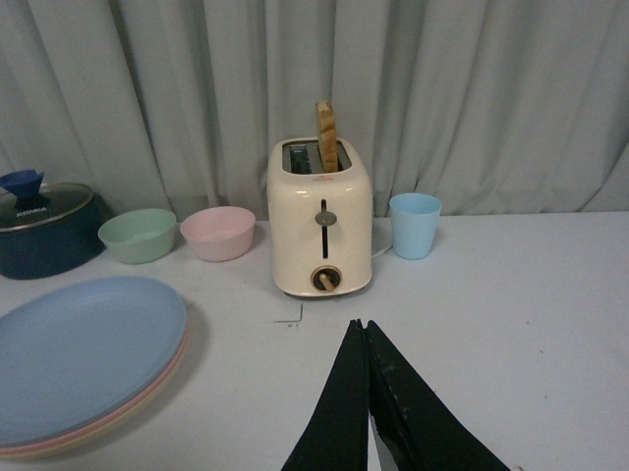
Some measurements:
Once the photo is flipped top to bottom, which side of the frame holds the pink bowl at pixel (x=203, y=228), right or left? Left.
Gust hitting the blue cup on its centre-facing side: would it move left or right in the photo? Right.
If someone looks at this photo as it is, which side, right or left, should they search for the blue cup? Right.
